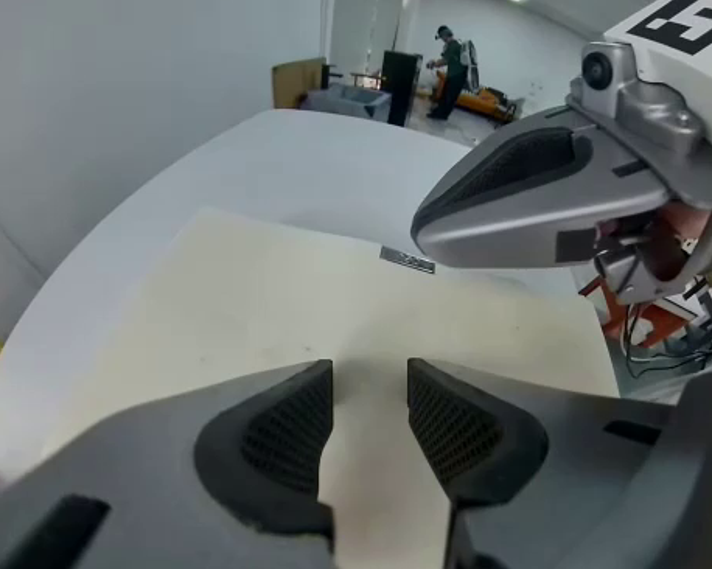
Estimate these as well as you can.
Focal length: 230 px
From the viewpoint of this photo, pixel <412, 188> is 29.3 centimeters away.
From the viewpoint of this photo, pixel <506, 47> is 254.5 centimeters away.
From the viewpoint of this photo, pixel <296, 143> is 34.1 centimeters away.
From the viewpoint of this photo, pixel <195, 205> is 24.5 centimeters away.
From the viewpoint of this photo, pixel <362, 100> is 142.0 centimeters away.
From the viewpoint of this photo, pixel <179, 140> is 66.9 centimeters away.
